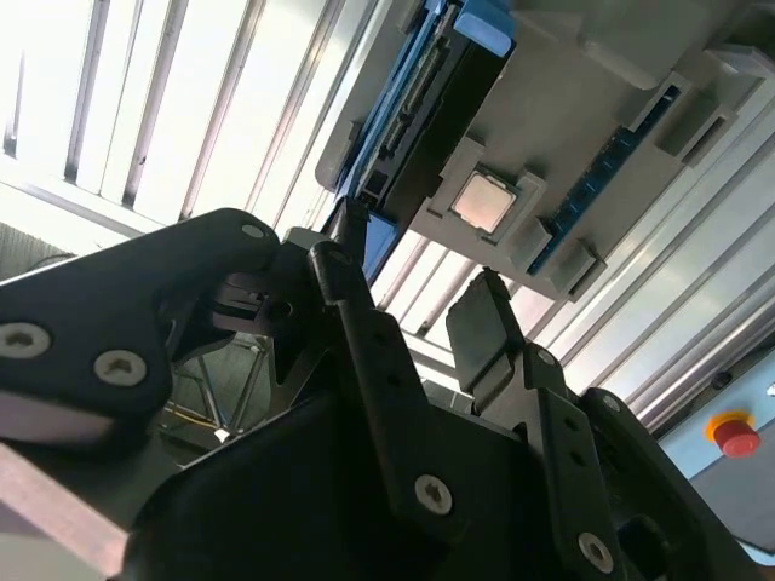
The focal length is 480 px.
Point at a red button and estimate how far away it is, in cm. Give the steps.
Location: (739, 441)
Endpoints: (722, 452), (749, 426)
Span in the image = √((749 − 722)² + (452 − 426)²) = 37 px
Physical span ≈ 2.9 cm
Distance = focal length × physical span / span in the image = 480 × 2.9 / 37 = 37.6 cm
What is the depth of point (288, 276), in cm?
10.5
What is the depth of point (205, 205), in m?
0.34
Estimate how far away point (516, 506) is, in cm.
7.9
